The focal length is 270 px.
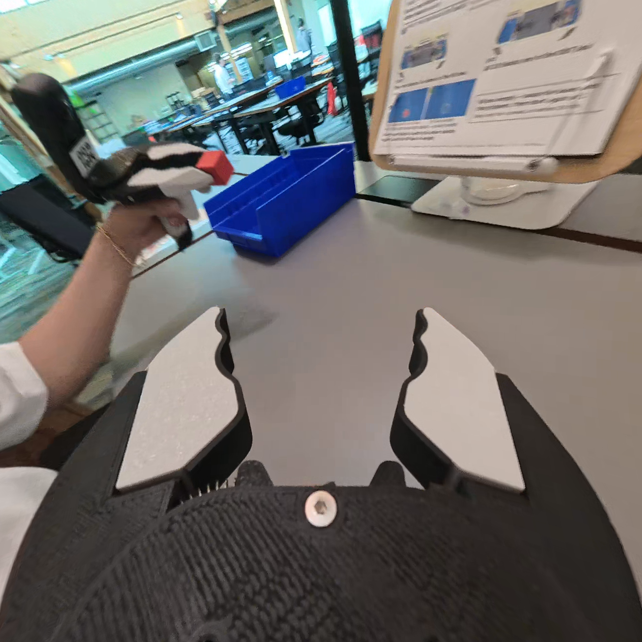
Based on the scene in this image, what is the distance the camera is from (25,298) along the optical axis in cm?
335.0

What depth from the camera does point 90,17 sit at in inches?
173.44

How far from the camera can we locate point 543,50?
268mm

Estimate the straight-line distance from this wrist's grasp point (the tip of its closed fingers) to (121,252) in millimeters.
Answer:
355

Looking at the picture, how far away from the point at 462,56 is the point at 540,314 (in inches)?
12.52

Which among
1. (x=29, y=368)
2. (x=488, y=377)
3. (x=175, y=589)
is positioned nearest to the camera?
(x=175, y=589)

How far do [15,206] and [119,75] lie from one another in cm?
644.6

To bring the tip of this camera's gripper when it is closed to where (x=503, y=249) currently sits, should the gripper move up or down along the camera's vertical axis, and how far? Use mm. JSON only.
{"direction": "up", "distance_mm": 88}

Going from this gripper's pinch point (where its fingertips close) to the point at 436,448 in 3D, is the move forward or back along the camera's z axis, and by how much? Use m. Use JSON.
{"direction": "back", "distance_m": 0.081}

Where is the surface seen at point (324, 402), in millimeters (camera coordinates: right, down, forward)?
(3, 86, 283)

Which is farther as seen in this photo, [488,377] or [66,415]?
[66,415]

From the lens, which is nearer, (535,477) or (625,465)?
(535,477)

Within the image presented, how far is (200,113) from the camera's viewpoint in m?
4.854

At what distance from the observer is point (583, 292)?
0.281 metres

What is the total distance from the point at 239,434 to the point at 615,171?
386mm

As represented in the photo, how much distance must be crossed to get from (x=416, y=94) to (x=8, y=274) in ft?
20.524

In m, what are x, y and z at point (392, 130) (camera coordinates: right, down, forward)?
(0.109, -0.291, 0.412)

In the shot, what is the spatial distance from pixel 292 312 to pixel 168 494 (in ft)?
1.146

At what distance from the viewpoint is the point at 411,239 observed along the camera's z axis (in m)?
0.436

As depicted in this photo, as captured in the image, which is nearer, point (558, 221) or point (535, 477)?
point (535, 477)

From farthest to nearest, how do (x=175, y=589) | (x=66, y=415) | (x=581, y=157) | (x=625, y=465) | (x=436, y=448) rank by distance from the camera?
(x=66, y=415), (x=581, y=157), (x=625, y=465), (x=436, y=448), (x=175, y=589)

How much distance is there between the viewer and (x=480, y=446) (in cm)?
6.4

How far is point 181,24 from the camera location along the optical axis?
4934mm

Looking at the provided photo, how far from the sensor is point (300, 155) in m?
0.672

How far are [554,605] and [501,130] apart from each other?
0.409 m

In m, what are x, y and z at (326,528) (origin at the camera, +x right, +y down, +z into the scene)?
(0.001, 0.037, 0.048)

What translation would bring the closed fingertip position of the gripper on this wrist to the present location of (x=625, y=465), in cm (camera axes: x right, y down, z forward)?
(20.5, 10.5, 3.7)
